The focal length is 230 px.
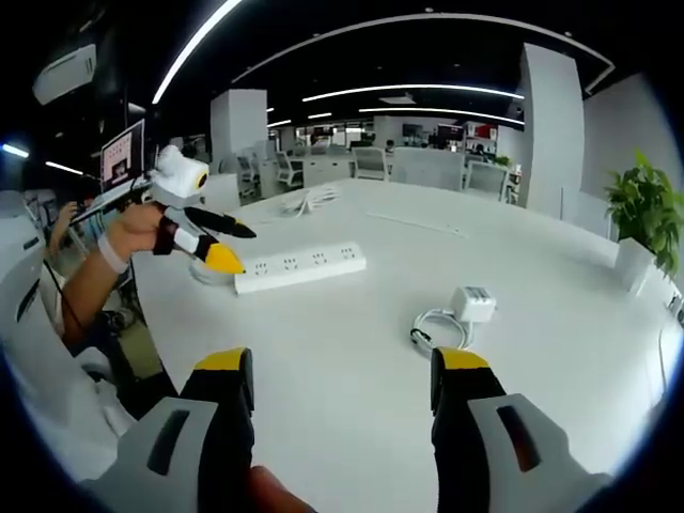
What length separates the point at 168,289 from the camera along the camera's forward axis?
314 millimetres

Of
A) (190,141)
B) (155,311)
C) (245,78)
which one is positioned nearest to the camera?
(155,311)

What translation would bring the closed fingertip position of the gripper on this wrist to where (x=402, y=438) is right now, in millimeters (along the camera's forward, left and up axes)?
(2, -36, -88)

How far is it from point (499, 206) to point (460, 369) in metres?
0.91

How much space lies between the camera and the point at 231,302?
28.9 centimetres

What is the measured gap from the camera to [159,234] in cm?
23.2

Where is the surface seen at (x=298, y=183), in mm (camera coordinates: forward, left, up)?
(3462, 695, 1168)

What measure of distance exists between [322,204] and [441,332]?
0.59m

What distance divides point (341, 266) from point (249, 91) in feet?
16.38

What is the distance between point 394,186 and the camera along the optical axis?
3.302 ft

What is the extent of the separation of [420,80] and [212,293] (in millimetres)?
5081

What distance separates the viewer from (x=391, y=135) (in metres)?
4.71

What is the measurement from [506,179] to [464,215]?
1.68m

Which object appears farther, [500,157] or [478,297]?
[500,157]

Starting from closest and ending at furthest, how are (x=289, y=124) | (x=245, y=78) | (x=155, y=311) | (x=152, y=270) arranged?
(x=155, y=311), (x=152, y=270), (x=245, y=78), (x=289, y=124)

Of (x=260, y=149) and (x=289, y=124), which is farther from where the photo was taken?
(x=289, y=124)

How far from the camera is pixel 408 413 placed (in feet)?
0.49

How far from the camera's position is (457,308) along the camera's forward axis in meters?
0.24

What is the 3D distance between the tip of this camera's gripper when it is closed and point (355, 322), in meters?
0.13

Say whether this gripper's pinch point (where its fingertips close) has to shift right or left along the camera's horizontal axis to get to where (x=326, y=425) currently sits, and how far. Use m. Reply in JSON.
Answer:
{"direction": "left", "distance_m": 0.024}

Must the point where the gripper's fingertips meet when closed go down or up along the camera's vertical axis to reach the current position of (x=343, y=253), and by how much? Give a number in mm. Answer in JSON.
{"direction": "up", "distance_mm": 59}

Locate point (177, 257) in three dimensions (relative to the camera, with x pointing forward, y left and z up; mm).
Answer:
(427, 382, -3)

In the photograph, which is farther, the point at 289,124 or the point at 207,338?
the point at 289,124

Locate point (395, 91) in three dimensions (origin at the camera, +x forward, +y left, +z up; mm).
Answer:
(3997, -1214, 3705)

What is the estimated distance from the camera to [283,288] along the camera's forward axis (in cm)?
32.2

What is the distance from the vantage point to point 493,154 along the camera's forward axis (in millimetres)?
3802

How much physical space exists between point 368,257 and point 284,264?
0.15m
